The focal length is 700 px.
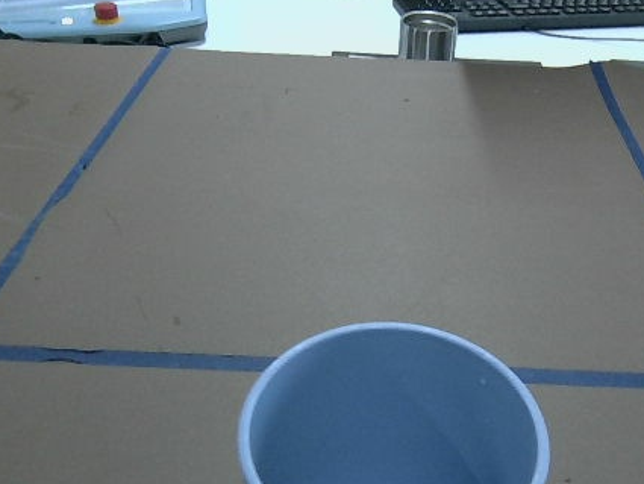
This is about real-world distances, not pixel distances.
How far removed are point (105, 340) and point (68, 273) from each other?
0.208ft

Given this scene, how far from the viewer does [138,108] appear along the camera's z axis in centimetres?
57.7

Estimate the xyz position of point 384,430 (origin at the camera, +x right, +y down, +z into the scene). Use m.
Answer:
(0.021, 0.062, 0.229)

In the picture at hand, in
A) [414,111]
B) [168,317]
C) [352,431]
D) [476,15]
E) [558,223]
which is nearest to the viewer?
[352,431]

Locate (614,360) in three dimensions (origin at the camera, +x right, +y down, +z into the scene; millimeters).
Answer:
(147, 59, 340)

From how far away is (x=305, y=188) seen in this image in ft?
1.567

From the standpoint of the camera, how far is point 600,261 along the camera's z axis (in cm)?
40.9

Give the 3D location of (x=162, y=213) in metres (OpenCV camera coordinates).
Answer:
(-0.100, -0.018, 0.453)

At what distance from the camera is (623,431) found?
304mm

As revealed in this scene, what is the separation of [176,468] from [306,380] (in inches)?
4.60

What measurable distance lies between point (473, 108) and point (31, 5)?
0.699 meters

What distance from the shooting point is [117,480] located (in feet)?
0.944

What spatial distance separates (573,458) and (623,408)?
0.139 ft

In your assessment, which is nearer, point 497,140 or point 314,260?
point 314,260

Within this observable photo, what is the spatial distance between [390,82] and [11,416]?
425 millimetres

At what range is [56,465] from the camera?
0.294m

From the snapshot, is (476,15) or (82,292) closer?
(82,292)

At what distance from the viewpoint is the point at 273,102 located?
587mm

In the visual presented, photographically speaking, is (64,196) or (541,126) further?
(541,126)

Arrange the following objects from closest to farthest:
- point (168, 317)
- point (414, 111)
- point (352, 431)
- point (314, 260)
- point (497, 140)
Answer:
1. point (352, 431)
2. point (168, 317)
3. point (314, 260)
4. point (497, 140)
5. point (414, 111)

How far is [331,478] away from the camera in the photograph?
23.2 cm

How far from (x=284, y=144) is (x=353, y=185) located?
0.249ft

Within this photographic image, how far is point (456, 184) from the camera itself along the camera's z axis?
1.581ft
